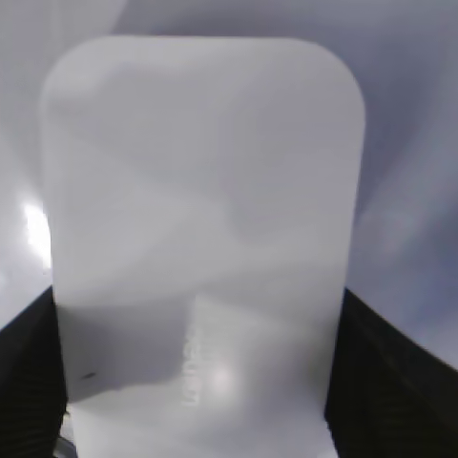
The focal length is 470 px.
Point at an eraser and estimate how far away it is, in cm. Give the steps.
Location: (200, 219)
Endpoints: (52, 247), (348, 247)
Span in pixels = 348 − 52 = 296 px
Actual span ≈ 6.1 cm
Depth = focal length × actual span / span in pixels = 470 × 6.1 / 296 = 9.7 cm
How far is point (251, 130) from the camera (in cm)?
8.9
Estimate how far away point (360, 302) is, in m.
0.103
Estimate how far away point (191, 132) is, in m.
0.090
